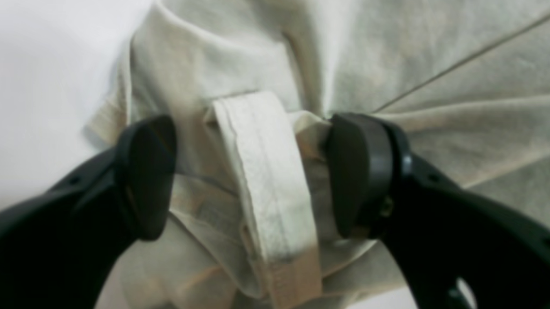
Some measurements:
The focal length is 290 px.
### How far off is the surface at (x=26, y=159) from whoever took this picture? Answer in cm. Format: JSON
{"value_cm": 15.4}

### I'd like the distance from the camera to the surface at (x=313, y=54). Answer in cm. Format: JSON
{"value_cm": 10.7}

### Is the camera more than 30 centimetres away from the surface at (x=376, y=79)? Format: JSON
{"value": false}

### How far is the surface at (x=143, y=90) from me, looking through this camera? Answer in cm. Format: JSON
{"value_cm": 11.1}

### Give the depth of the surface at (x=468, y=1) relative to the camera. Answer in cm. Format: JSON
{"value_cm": 10.5}

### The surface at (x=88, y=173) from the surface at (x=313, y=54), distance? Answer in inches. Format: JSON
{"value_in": 3.2}

